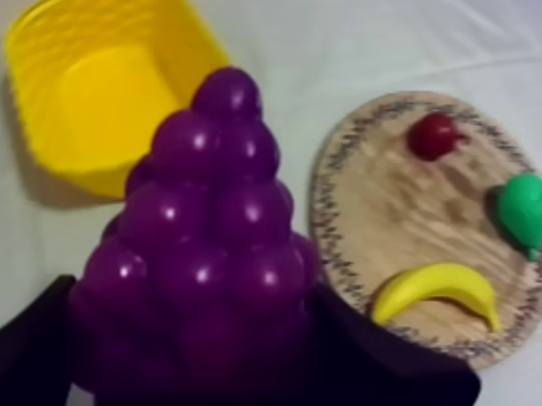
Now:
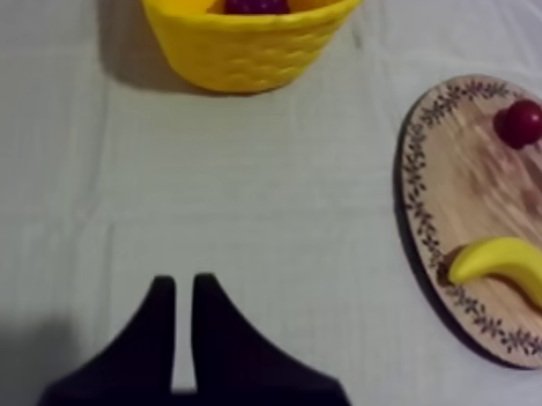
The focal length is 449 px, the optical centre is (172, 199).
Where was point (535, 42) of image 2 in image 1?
[443, 29]
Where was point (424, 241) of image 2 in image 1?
[346, 289]
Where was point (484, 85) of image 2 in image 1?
[392, 104]
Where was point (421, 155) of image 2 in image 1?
[332, 205]
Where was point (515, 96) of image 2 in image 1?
[427, 105]
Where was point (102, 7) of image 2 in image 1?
[12, 131]
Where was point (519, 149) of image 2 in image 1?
[436, 160]
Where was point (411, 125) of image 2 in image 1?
[319, 177]
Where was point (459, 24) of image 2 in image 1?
[358, 41]
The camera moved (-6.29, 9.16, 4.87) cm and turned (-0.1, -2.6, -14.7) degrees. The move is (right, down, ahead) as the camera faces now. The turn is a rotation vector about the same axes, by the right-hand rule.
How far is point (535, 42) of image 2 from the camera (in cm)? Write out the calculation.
Same point in image 1: (443, 29)
Lens distortion: too large to triangulate
Estimated depth ~ 46.1 cm
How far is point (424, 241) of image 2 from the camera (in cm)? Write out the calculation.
Same point in image 1: (346, 289)
Lens distortion: too large to triangulate
Estimated depth ~ 34.6 cm
